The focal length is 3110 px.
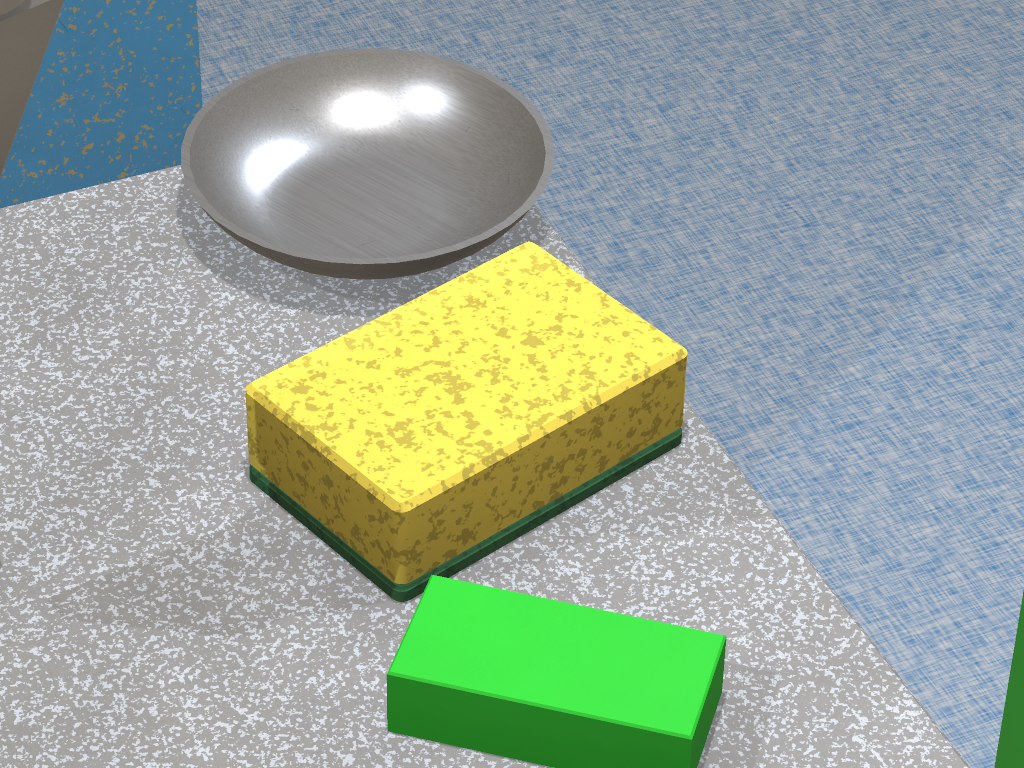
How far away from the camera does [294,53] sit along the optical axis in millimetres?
2679

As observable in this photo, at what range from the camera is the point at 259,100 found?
1064mm

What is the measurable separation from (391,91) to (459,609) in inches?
10.58

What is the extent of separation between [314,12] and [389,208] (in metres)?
1.711

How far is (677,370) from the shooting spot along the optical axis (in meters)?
0.936

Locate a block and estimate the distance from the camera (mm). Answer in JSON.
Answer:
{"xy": [553, 680], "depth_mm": 845}

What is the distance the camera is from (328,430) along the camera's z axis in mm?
903

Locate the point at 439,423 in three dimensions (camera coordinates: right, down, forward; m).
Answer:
(-0.021, 0.012, 0.906)

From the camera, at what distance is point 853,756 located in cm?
85.7

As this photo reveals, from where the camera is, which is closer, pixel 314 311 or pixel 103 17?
pixel 314 311

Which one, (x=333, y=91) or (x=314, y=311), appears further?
(x=333, y=91)

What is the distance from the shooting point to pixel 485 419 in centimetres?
90.8

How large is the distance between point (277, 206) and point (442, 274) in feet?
0.211

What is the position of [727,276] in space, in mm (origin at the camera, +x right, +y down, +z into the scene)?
(170, -85, 2443)

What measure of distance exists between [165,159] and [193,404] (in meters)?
0.515

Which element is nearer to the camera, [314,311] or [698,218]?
[314,311]

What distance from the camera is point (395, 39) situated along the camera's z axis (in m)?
2.698

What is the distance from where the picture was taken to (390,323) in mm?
942
